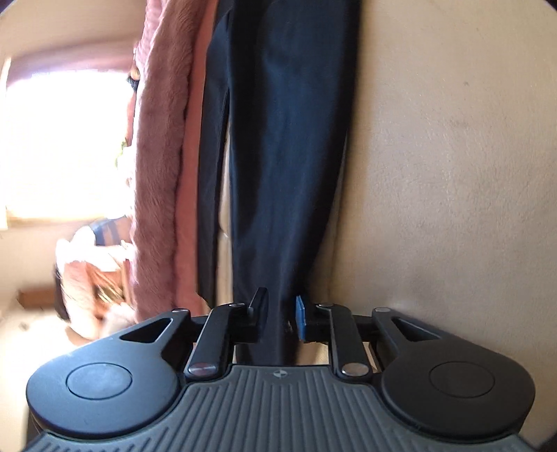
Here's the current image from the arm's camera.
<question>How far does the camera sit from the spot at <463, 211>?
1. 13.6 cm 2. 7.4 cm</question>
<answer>2</answer>
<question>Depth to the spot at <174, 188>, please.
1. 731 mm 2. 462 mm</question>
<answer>2</answer>
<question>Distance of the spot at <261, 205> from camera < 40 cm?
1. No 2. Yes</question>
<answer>2</answer>
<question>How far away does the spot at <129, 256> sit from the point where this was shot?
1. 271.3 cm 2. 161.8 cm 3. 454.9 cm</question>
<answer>2</answer>
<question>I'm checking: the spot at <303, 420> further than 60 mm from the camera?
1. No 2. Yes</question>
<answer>1</answer>
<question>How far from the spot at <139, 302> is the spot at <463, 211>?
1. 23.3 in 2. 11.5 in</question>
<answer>1</answer>
